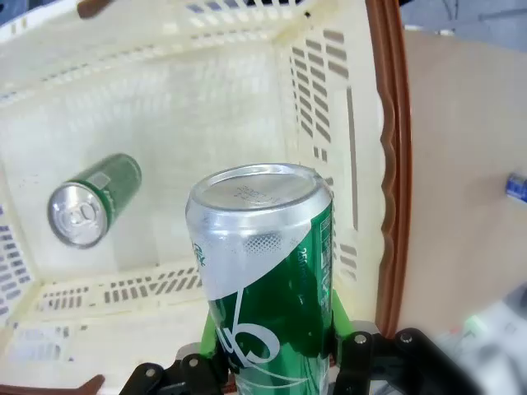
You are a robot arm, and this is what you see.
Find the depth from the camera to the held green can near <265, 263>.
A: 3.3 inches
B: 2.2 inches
A
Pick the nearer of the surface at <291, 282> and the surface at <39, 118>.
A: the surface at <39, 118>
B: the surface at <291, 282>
B
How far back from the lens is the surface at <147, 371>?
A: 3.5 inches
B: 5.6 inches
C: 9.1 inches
A
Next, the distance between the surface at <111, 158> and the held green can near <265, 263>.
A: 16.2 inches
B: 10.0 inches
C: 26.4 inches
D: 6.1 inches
B
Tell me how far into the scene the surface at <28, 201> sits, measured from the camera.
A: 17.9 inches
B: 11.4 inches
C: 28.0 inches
B
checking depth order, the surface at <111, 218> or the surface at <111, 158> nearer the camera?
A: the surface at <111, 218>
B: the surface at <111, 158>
A
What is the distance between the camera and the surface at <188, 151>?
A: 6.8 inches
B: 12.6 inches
B
